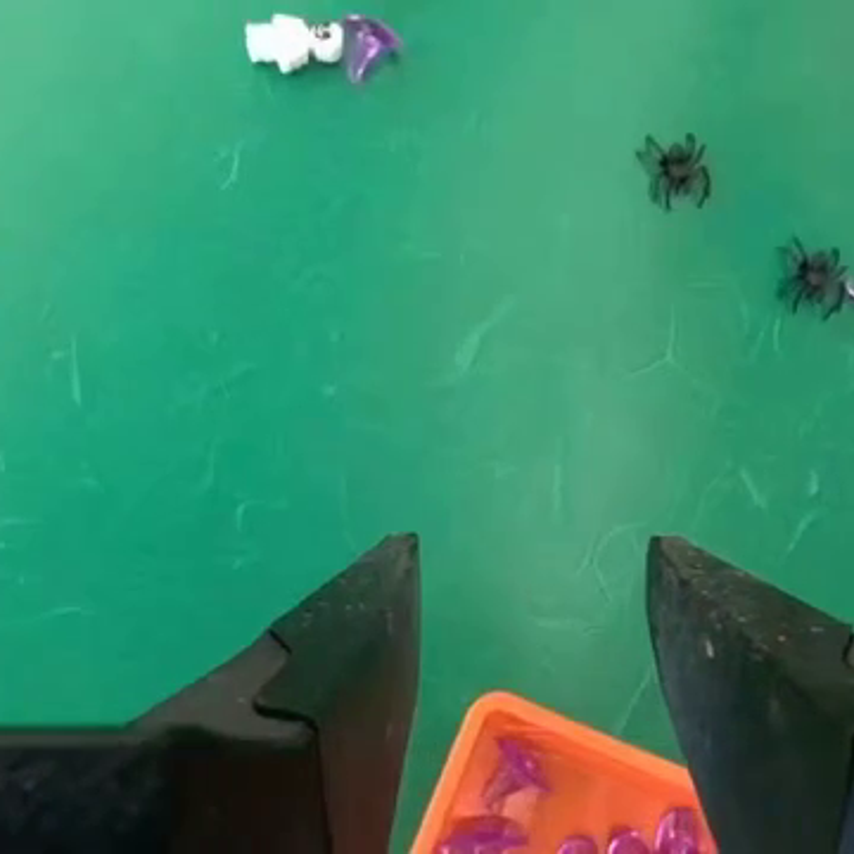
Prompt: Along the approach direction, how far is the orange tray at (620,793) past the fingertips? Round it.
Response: 10 centimeters.

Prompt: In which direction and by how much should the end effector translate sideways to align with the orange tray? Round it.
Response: Right by 4 centimeters.

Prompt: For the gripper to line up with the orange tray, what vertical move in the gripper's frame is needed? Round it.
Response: Down by 14 centimeters.

